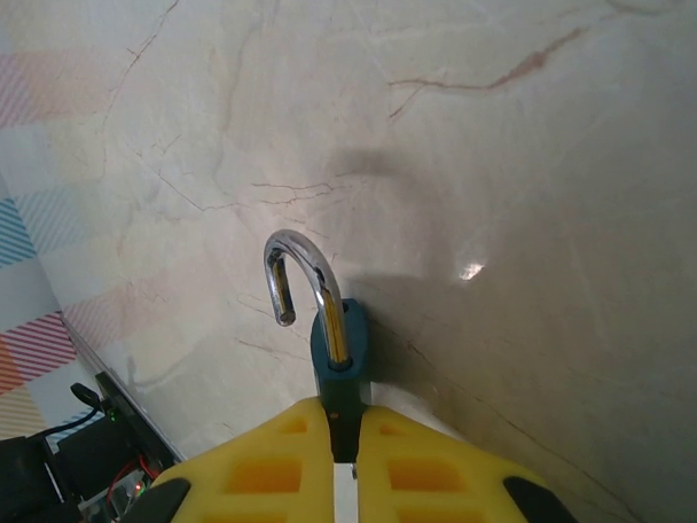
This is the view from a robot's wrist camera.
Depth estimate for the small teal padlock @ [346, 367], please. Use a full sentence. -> The scene depth at the small teal padlock @ [346, 367] is 85 mm.
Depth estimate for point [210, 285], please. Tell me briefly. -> The scene depth at point [210, 285] is 163 mm.
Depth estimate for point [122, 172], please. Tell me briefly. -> The scene depth at point [122, 172] is 191 mm.
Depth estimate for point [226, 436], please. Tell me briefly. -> The scene depth at point [226, 436] is 226 mm.
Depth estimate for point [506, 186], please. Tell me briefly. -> The scene depth at point [506, 186] is 65 mm.
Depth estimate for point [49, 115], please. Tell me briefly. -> The scene depth at point [49, 115] is 249 mm.
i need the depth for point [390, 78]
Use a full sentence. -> Seen from the camera, point [390, 78] lies at a depth of 73 mm.
